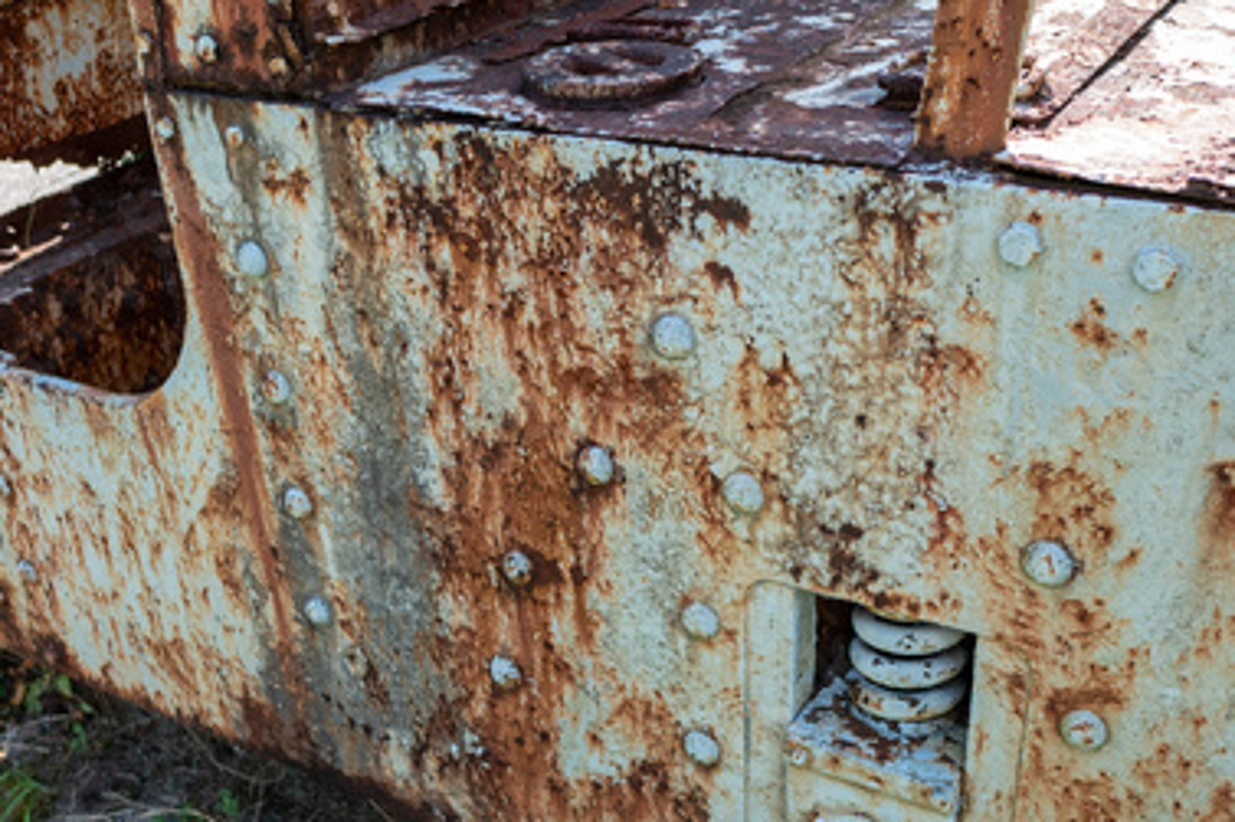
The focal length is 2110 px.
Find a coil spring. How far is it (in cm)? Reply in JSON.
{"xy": [905, 669], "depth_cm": 212.2}
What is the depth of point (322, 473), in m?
2.392
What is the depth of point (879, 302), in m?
1.925
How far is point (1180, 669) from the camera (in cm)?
192.8
